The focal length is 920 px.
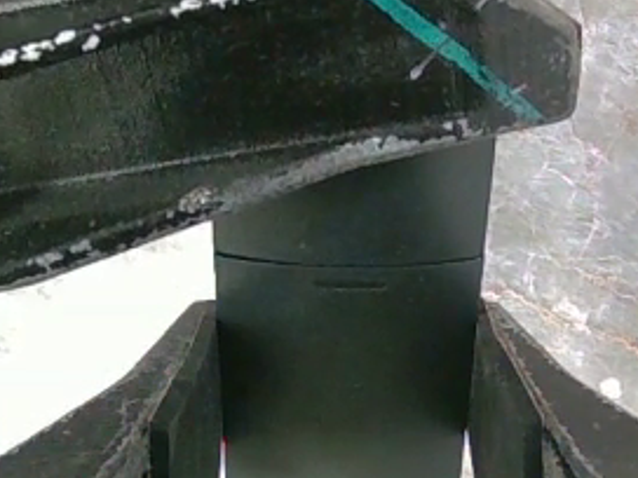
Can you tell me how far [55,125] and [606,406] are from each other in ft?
0.23

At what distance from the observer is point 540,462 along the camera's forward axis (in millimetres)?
88

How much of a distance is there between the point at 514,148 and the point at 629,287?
0.06 m

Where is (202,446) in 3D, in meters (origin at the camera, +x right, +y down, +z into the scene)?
(-0.014, 0.026, 0.116)

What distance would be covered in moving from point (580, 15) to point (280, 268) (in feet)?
0.78

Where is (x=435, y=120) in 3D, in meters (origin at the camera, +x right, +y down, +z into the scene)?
(0.014, -0.014, 0.110)

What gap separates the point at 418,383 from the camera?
13.5 centimetres

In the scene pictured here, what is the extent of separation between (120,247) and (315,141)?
0.085 ft

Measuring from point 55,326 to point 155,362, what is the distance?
0.24 meters

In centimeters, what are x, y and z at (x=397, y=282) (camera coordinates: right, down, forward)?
(1.1, 0.6, 12.6)

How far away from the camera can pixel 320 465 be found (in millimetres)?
139

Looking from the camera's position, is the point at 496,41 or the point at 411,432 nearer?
the point at 496,41

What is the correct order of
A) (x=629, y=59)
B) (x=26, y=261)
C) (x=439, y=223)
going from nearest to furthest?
1. (x=26, y=261)
2. (x=439, y=223)
3. (x=629, y=59)

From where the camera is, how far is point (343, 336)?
129 millimetres

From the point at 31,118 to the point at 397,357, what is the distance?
60mm

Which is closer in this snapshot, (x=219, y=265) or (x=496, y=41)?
(x=496, y=41)

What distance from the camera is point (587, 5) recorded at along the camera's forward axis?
0.32m

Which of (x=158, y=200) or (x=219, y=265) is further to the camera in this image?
(x=219, y=265)

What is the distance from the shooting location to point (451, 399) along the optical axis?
0.457ft

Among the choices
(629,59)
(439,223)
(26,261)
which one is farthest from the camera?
(629,59)

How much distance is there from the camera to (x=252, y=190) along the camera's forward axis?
0.11 m

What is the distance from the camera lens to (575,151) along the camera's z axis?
0.32m

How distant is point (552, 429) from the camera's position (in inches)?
3.62
